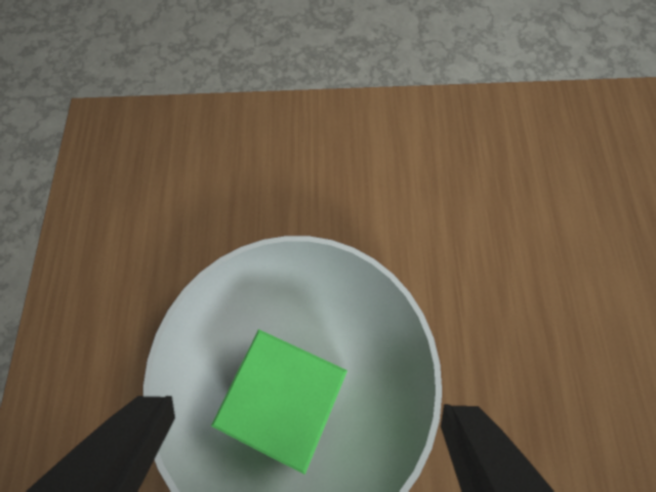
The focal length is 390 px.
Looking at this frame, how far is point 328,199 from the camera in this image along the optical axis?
0.27m

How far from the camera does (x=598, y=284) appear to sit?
246mm

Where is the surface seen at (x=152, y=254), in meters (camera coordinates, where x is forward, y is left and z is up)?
(0.260, 0.119, -0.006)

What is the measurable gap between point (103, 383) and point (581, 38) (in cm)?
186.4

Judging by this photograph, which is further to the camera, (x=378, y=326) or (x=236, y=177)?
(x=236, y=177)

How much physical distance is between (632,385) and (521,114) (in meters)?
0.19

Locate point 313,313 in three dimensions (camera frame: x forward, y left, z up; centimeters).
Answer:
(24.0, 0.9, -4.2)

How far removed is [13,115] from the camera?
141.8cm

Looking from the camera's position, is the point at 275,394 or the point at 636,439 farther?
the point at 636,439

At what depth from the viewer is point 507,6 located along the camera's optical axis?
1.52m

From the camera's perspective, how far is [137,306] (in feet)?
0.82

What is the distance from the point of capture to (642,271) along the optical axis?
0.814 ft

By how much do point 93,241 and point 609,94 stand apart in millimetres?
390

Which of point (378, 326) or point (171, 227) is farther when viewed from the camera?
point (171, 227)

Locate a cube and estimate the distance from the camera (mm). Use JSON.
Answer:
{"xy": [280, 401], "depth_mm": 179}

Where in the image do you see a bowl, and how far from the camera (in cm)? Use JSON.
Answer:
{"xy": [323, 321], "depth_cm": 23.9}

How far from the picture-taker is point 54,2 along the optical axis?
1594 millimetres

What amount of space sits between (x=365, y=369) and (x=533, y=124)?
0.707 feet

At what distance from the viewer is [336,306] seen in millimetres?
238
